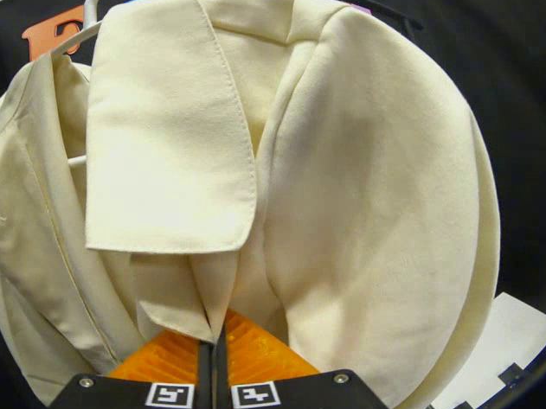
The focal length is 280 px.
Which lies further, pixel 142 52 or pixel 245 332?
pixel 245 332

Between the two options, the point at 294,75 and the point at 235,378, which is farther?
the point at 294,75

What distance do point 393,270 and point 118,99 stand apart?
0.489 ft

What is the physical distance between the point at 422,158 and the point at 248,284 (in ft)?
0.360

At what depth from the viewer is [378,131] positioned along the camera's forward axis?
113 mm

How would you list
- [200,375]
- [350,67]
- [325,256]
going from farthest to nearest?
[325,256]
[350,67]
[200,375]

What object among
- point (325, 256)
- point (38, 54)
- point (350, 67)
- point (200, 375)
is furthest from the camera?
point (38, 54)

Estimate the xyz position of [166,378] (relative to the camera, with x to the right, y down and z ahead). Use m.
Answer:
(-0.033, 0.074, 0.077)

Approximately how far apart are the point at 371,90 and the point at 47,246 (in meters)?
0.229

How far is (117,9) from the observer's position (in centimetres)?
9.3

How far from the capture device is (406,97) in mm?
100

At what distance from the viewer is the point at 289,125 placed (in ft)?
0.353

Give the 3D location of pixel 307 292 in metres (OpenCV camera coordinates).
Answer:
(0.021, 0.056, 0.147)

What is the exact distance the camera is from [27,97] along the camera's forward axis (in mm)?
122

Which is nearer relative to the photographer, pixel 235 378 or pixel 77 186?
pixel 235 378

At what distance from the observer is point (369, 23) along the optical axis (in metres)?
0.092

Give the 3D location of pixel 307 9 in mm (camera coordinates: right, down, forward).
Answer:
(22, -97, 95)

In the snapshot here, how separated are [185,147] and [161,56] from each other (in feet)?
0.162

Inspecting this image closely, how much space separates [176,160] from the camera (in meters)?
0.093

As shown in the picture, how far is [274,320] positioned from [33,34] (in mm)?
1131

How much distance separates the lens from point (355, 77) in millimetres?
105

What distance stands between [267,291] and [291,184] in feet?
0.230

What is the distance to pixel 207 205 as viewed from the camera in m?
0.092
